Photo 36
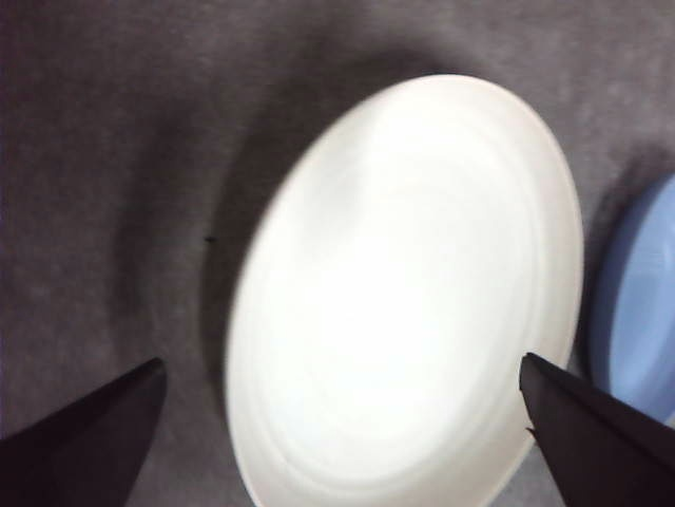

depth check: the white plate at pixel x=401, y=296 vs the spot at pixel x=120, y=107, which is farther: The white plate at pixel x=401, y=296.
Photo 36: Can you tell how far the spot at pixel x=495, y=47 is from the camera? 23.4 centimeters.
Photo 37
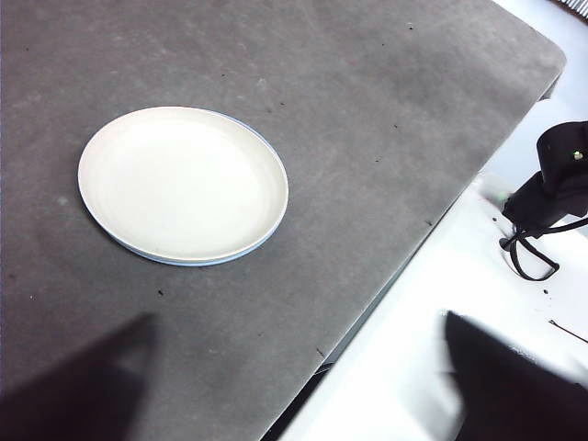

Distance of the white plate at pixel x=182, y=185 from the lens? 44.8 centimeters.
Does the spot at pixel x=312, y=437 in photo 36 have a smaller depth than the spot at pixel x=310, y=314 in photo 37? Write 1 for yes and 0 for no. 1
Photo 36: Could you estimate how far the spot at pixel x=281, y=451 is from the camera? 18.5 centimeters.
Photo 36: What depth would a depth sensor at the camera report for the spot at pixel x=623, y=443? 8.2 centimeters.
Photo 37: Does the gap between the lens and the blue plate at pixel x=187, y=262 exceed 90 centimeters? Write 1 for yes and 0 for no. 0
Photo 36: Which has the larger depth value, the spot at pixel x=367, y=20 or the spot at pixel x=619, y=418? The spot at pixel x=367, y=20.
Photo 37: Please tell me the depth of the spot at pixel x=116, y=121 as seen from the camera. 45.0 centimeters.
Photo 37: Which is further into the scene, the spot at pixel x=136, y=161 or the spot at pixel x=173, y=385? The spot at pixel x=136, y=161.
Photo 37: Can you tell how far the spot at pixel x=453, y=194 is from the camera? 54.9 centimeters.
